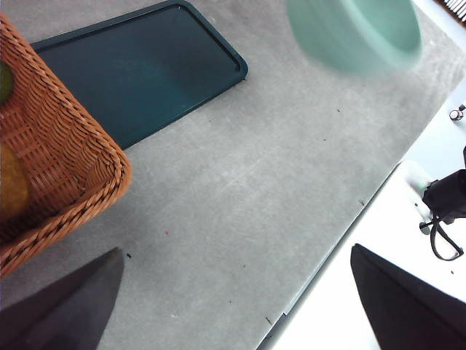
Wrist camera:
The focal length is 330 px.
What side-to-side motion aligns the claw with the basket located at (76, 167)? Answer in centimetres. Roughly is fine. left: 16 centimetres
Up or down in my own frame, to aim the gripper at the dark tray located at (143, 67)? up
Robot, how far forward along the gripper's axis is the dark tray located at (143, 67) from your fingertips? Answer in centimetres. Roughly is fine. 35 centimetres
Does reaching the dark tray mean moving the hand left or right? left
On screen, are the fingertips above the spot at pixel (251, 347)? yes
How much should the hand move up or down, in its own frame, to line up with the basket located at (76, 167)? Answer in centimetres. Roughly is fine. down: 4 centimetres
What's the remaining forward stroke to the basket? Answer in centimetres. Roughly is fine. 20 centimetres
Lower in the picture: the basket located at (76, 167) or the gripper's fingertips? the gripper's fingertips
